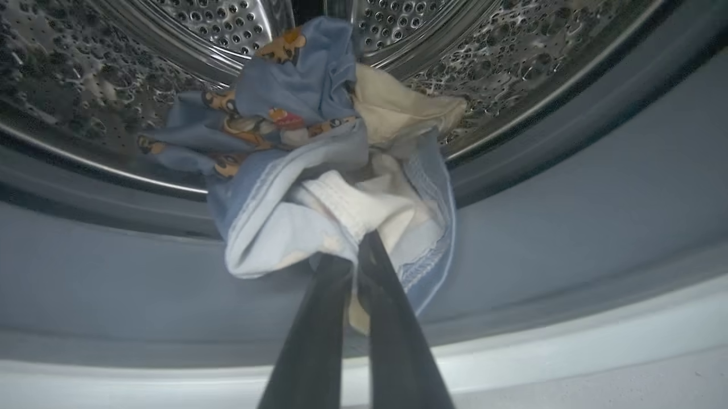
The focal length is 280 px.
<question>What distance separates the surface at (58, 266) from the camera (mm)? Reply in plain English.</question>
<answer>The surface at (58, 266) sits about 118 millimeters away.</answer>
<question>Camera-to-surface at (81, 177) range (mm)? Reply in plain English.</question>
<answer>Its depth is about 146 millimeters.</answer>
<question>Give me the depth of the surface at (64, 230). Answer in mm. Reply in plain English.</question>
<answer>About 130 millimeters from the camera.</answer>
